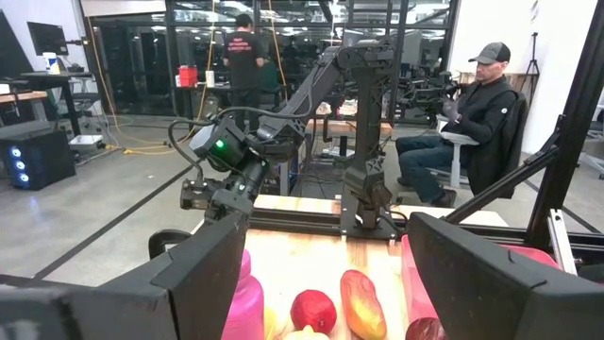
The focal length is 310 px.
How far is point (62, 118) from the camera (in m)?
3.672
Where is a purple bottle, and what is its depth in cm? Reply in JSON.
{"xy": [246, 302], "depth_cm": 35.0}
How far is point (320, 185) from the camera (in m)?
2.618
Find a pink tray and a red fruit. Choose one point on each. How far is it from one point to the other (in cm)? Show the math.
Pink tray: pixel (420, 310), depth ≈ 46.6 cm
Red fruit: pixel (313, 313), depth ≈ 42.2 cm
Gap across the image ≈ 16.6 cm
Depth gap = 46.6 - 42.2 = 4.4 cm
Distance = sqrt(gap across the image^2 + depth gap^2) = sqrt(16.6^2 + 4.4^2) = 17.2 cm
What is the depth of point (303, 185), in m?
2.611
